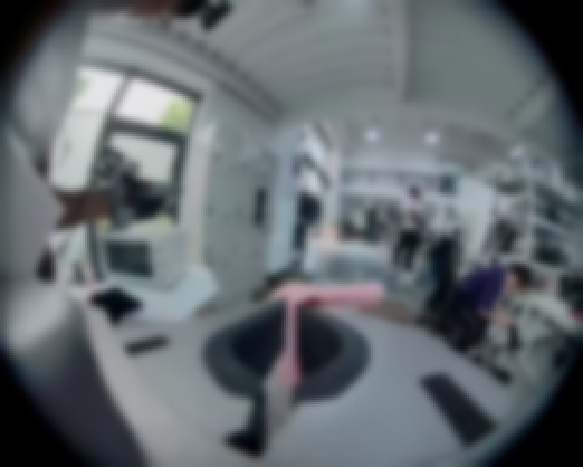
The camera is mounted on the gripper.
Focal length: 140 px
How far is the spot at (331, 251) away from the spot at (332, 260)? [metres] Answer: 0.71 m
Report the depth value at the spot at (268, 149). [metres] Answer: 2.03 m
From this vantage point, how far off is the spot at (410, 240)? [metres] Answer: 2.01 m
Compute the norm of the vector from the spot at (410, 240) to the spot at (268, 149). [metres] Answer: 2.91 m
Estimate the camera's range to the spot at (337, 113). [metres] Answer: 1.50 m
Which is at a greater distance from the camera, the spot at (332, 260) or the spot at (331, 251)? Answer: the spot at (331, 251)
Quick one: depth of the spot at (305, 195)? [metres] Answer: 3.20 m
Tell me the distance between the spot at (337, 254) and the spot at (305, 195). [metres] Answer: 1.62 m
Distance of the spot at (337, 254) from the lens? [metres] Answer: 3.16 m
